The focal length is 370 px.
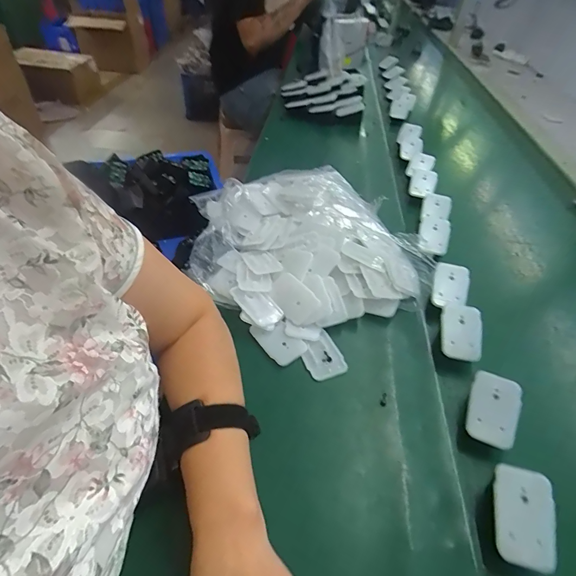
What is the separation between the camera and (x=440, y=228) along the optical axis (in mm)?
570

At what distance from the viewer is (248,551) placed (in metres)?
0.253

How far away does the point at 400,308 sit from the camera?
48.2 cm

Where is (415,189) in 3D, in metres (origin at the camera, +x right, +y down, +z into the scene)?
(0.235, -0.181, 0.672)

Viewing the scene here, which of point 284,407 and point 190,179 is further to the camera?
point 190,179

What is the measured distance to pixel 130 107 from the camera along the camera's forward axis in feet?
6.907

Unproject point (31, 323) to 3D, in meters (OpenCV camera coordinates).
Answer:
(-0.129, 0.018, 0.184)

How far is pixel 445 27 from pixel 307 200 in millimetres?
1051

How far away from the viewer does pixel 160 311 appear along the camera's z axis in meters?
0.319

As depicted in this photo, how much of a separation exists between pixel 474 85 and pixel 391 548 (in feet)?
3.889

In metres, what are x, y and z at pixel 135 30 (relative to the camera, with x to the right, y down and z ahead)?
(-0.933, -1.573, 2.236)

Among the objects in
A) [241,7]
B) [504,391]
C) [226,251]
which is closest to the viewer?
[504,391]

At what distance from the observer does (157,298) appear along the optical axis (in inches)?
12.59

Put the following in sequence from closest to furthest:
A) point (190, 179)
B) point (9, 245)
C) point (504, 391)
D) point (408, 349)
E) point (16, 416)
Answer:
point (16, 416) → point (9, 245) → point (504, 391) → point (408, 349) → point (190, 179)

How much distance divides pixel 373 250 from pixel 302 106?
0.549 metres

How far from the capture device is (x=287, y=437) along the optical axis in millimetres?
365

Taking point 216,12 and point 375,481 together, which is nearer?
point 375,481

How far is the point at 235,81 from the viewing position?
4.182 feet

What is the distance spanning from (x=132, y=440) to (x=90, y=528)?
0.151ft

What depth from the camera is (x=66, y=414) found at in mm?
183

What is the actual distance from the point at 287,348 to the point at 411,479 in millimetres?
182

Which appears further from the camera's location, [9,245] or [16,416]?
[9,245]

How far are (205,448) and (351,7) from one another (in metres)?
1.321
